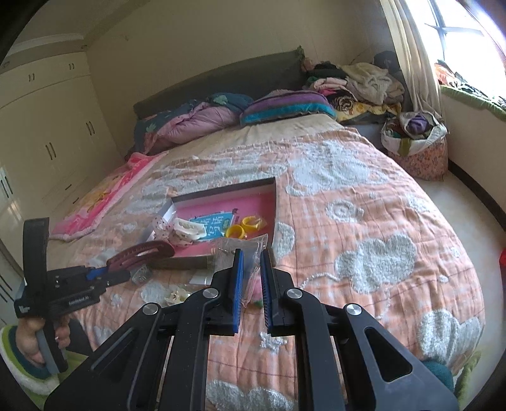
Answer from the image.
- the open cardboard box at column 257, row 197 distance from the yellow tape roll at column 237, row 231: 12.7 cm
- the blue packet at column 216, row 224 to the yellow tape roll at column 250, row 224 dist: 8.7 cm
